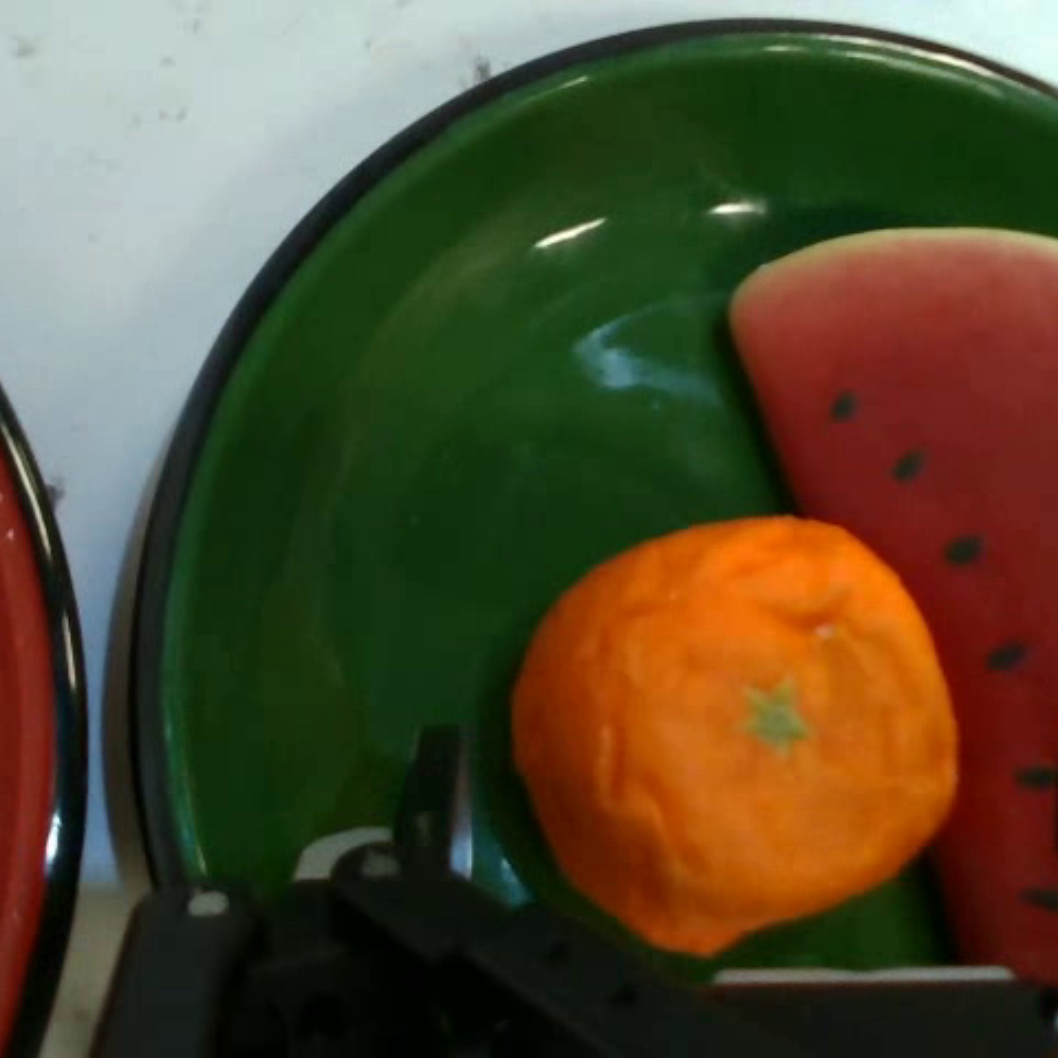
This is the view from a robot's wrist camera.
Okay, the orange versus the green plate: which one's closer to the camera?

the orange

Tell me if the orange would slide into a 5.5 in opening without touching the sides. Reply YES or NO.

YES

